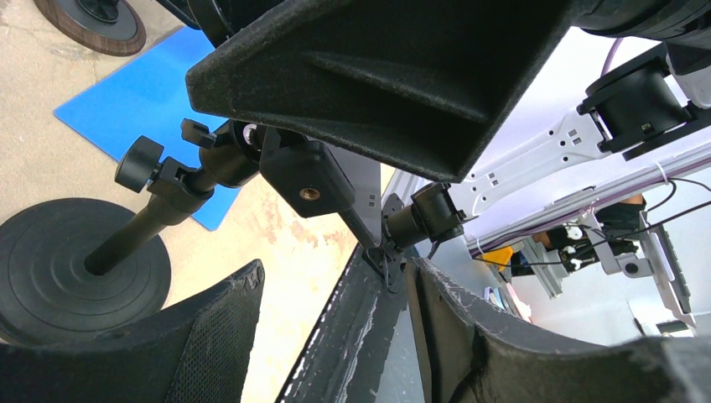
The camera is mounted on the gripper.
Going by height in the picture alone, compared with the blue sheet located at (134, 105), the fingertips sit lower.
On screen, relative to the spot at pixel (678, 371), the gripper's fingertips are higher.
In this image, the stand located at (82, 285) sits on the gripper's left.
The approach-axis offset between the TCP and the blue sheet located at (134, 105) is 22.1 centimeters.
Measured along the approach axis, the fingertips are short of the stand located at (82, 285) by 4.2 centimeters.
